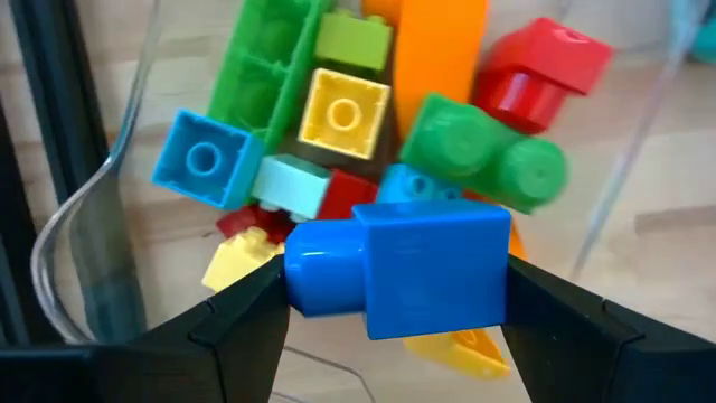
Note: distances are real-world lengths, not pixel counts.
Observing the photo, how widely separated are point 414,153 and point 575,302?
0.09m

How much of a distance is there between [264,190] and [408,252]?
0.10 m

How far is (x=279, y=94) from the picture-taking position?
0.581 ft

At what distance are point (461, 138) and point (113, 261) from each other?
0.677 ft

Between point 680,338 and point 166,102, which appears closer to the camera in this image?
point 680,338

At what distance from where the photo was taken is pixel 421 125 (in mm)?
146

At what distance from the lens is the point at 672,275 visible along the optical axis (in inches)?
8.47

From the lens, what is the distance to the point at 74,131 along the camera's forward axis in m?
0.19

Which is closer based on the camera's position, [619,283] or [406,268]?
[406,268]

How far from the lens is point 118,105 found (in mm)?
207

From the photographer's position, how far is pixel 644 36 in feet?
0.65

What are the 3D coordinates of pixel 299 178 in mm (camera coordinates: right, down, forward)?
(-28, -12, 162)

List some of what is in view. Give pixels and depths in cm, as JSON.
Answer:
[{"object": "blue block", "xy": [398, 269], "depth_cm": 8.9}]

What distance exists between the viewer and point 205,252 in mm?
218

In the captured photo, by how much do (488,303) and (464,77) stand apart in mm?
109

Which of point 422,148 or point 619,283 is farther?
point 619,283

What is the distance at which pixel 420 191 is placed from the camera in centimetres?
15.4

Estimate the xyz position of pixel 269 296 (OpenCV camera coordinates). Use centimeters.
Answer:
(-2.1, 2.1, 8.3)
